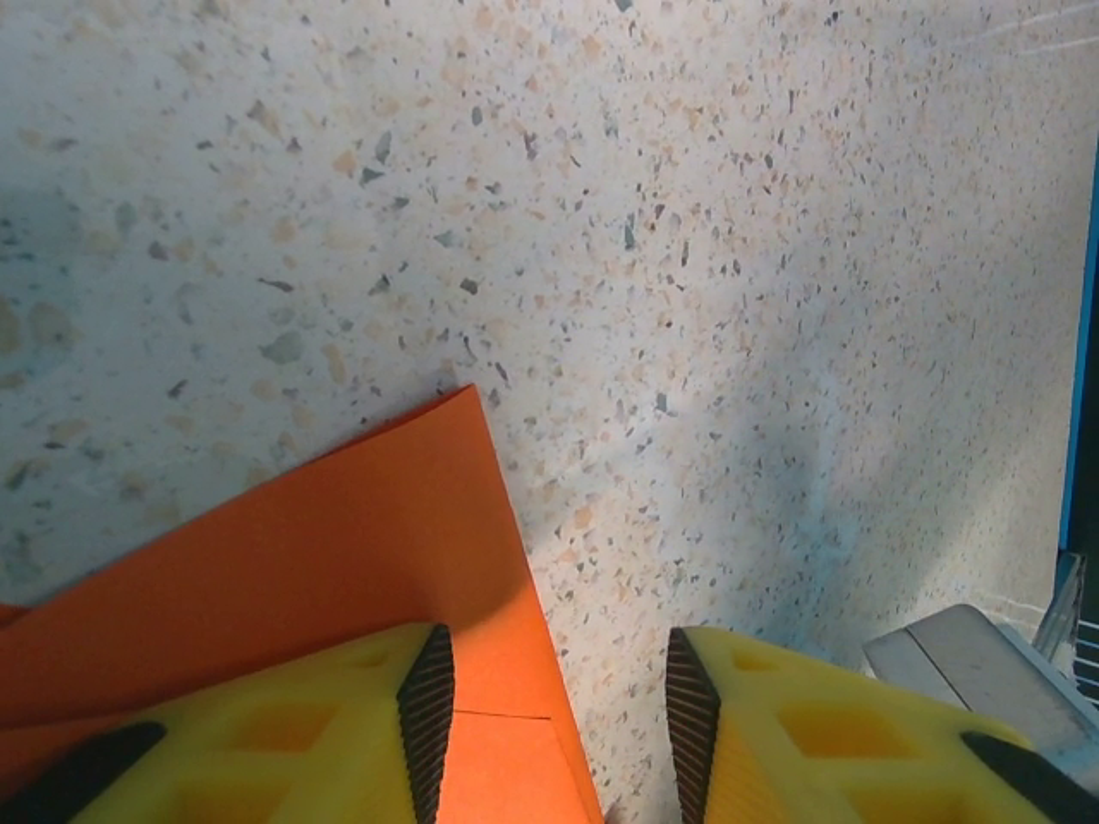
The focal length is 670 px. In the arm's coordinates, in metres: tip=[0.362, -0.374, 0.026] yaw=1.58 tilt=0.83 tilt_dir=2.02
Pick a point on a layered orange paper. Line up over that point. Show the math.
Layered orange paper: pixel (390, 531)
Where the gripper would land: (493, 622)
Error right in the image ≈ -0.017 m
Error up in the image ≈ 0.019 m
Image right, in the arm's axes = (cos(yaw), sin(yaw)) = (cos(1.58), sin(1.58)) = (-0.009, 1.000)
Image up, in the arm's axes = (-sin(yaw), cos(yaw)) = (-1.000, -0.009)
Move = error right · image right + error up · image up = -0.017 · (-0.009, 1.000) + 0.019 · (-1.000, -0.009) = (-0.019, -0.017) m
New position = tip + move = (0.362, -0.374) + (-0.019, -0.017) = (0.343, -0.391) m
Distance to move = √((-0.019)² + (-0.017)²) = 0.025 m
Lined up to begin with (within 0.02 m)? 0.025 ≥ 0.02, so no
